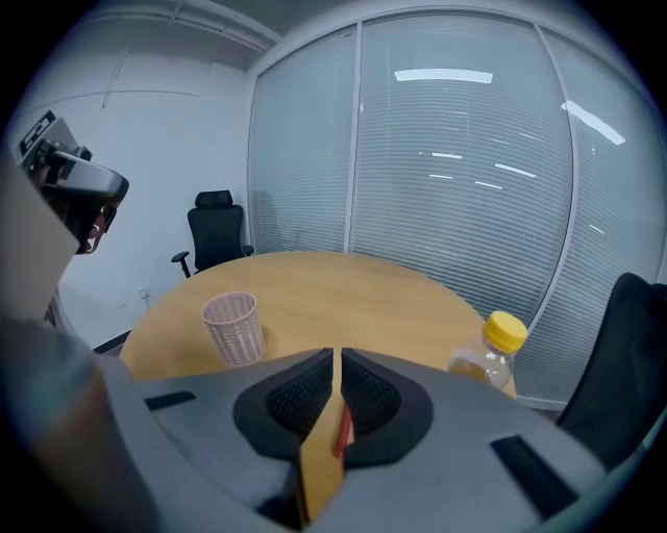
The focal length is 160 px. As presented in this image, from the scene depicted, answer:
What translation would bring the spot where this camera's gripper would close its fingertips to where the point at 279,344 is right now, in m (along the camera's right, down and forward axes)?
(-0.098, 0.088, 0.167)

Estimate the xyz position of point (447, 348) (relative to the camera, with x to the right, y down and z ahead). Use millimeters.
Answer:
(241, 168, 274)

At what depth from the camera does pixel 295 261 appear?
0.703 meters

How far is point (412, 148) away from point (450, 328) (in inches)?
29.71

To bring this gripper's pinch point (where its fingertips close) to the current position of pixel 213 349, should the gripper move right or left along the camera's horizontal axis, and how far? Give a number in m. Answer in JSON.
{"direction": "left", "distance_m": 0.222}

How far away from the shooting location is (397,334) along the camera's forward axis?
316 mm

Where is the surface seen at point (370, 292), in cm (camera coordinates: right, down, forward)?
(11.2, 7.0, 48.6)

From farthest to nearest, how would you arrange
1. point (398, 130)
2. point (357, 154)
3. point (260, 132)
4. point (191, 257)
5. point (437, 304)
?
point (191, 257) > point (260, 132) > point (357, 154) > point (398, 130) > point (437, 304)

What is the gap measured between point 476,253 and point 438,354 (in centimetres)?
57.1

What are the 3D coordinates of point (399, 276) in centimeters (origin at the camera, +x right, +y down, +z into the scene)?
(26.8, 2.6, 62.4)

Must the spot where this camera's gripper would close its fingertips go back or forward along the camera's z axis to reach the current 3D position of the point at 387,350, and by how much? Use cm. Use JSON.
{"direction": "forward", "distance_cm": 16.9}

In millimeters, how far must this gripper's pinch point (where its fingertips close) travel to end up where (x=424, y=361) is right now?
255

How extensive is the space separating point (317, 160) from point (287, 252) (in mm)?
598

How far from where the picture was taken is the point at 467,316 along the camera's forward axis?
14.67 inches

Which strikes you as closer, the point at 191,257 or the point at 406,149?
the point at 406,149

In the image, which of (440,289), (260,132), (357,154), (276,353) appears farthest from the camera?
(260,132)

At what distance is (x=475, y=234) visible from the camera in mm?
540

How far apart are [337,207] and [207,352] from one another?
2.867ft

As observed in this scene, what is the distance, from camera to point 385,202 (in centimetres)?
73.2

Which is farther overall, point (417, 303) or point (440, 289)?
point (440, 289)

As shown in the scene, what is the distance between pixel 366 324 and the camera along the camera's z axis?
1.133 feet

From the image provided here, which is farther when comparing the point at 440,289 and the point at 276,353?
the point at 440,289

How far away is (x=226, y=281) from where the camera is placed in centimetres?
48.0

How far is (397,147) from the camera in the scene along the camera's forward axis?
0.608 metres

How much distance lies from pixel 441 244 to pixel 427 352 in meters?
0.560

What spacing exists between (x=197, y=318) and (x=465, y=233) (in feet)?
3.226

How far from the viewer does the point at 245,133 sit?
1.082 m
